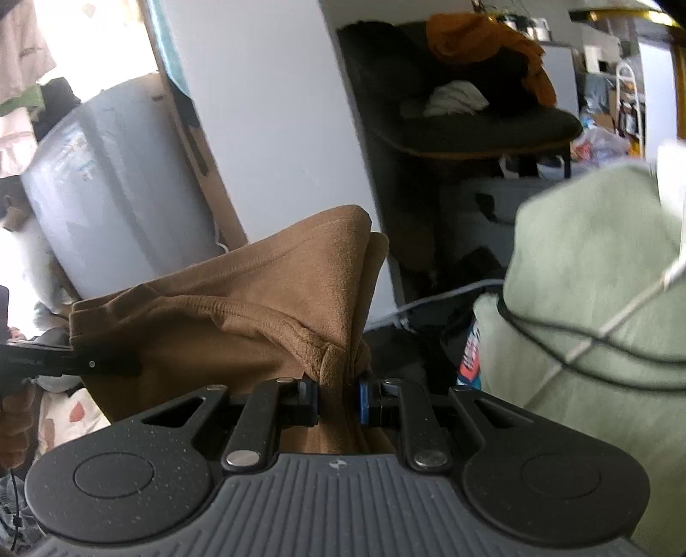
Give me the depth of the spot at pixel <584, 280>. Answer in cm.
16 cm.
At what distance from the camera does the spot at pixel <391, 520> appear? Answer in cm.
4 cm.
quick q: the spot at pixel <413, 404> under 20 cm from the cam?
Yes.
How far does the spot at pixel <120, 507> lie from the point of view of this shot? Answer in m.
0.04 m.
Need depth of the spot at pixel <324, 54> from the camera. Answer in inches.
15 in.
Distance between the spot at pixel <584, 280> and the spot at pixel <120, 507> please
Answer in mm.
226 mm.
